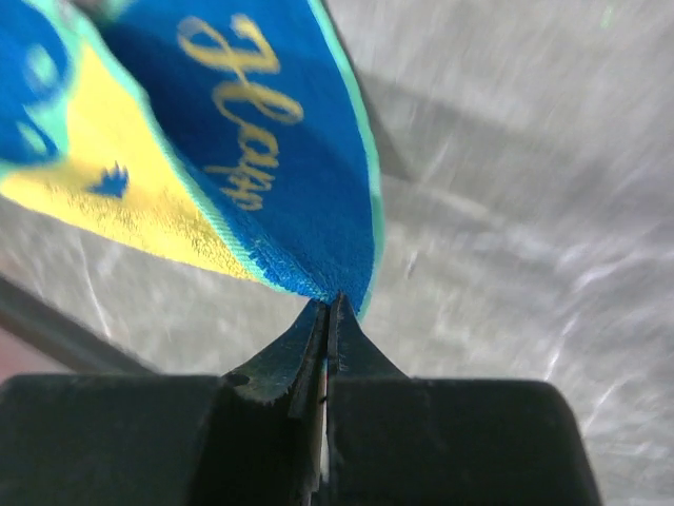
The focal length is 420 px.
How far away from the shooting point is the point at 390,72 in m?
0.19

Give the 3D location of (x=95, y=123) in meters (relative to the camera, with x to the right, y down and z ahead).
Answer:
(-0.156, -0.079, 0.256)

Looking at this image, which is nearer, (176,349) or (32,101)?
(32,101)

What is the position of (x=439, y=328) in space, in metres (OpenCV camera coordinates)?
(0.059, 0.048, 0.257)

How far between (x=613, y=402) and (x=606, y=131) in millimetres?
160

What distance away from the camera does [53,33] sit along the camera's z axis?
0.23 meters

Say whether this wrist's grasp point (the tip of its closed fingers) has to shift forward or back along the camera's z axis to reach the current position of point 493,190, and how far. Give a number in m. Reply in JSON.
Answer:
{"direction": "forward", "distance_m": 0.049}

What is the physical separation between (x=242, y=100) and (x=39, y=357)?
1.707 ft

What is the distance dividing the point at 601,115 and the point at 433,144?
0.07m

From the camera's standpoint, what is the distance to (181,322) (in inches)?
14.43

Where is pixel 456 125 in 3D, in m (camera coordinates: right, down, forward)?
(0.051, -0.057, 0.189)

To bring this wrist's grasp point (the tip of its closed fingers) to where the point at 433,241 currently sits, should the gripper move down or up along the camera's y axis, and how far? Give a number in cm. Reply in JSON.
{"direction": "up", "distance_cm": 2.3}

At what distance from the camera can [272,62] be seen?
0.20m

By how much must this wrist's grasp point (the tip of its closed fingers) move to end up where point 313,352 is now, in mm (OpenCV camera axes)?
(-2, 4, -57)

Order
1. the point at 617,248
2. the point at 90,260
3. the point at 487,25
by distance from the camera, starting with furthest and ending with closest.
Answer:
the point at 90,260 → the point at 617,248 → the point at 487,25

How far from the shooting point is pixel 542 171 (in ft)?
0.61

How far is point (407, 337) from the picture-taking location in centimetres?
27.1

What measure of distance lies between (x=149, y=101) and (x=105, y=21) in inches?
1.74

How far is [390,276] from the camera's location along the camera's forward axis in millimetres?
250

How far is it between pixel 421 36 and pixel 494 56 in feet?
0.10

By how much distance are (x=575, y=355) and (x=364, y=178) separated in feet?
0.50

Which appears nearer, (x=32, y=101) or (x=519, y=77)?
(x=519, y=77)

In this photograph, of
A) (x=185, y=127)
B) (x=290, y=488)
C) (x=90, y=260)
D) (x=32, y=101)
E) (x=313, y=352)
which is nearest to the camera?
(x=290, y=488)

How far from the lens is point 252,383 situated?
72 millimetres

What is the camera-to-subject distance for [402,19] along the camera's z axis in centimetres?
17.4

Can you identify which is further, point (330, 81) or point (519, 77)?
point (330, 81)

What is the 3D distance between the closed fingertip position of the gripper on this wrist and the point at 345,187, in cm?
8.7
